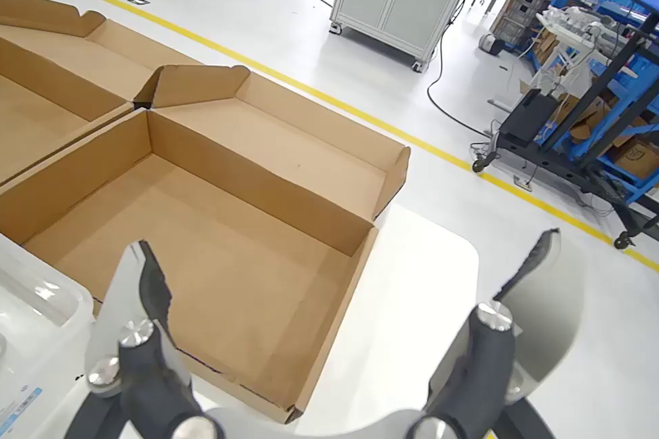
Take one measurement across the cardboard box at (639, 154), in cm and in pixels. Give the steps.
Actual span ≈ 21.1 cm
Endpoints: (628, 172), (648, 141)
Span in the image = √((648 - 628)² + (172 - 141)²) = 37 px
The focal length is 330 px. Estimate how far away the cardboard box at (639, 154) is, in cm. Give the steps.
Distance from the camera = focal length · actual span / span in the image = 330 · 21.1 / 37 = 188.2 cm
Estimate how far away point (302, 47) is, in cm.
227.3
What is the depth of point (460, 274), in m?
0.45
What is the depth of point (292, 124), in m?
0.57
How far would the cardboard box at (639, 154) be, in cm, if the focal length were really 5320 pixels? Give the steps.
Distance from the camera = focal length · actual span / span in the image = 5320 · 21.1 / 37 = 3033.8 cm
